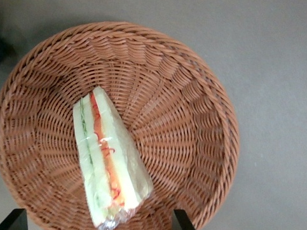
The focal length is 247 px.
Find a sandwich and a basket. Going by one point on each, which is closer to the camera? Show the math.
Sandwich: at (108, 162), depth ≈ 24.5 cm
Basket: at (195, 105), depth ≈ 29.9 cm
Depths: 24.5 < 29.9
Closer: sandwich
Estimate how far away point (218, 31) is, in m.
0.289
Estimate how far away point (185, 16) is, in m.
0.288
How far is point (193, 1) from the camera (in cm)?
28.3
